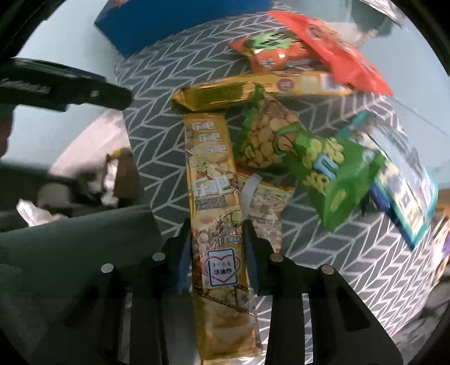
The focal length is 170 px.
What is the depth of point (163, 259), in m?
0.075
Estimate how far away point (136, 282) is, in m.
0.058
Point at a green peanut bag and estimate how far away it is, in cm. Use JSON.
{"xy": [339, 170], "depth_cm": 10.4}
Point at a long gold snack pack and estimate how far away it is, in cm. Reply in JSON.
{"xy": [225, 317], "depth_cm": 8.0}
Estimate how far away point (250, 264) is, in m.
0.086
